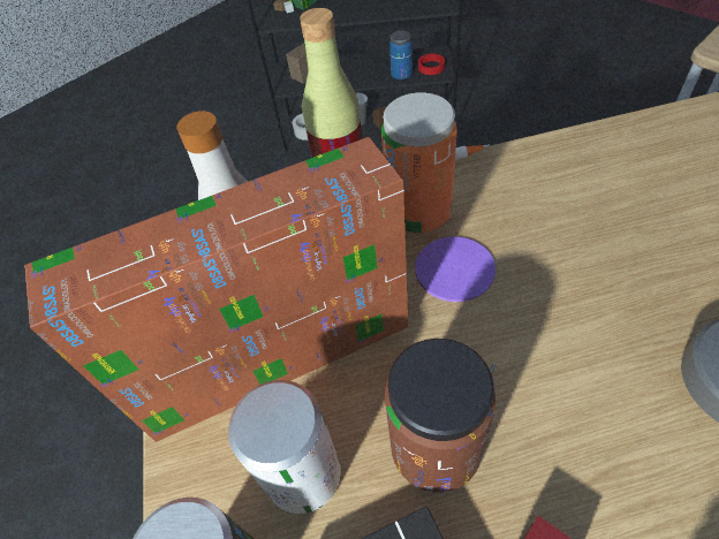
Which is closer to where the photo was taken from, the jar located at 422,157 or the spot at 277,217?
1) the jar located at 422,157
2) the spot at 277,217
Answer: 2) the spot at 277,217
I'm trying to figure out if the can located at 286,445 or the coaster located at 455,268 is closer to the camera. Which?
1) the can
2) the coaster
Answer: 1) the can
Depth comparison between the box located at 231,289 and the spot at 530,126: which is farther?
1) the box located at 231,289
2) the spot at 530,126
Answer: 2) the spot at 530,126
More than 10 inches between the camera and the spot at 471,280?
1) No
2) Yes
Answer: 2) Yes
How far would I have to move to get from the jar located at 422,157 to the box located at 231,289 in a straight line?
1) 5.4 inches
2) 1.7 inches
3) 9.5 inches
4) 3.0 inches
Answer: 3) 9.5 inches
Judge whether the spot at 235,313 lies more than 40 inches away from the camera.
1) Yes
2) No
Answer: 2) No
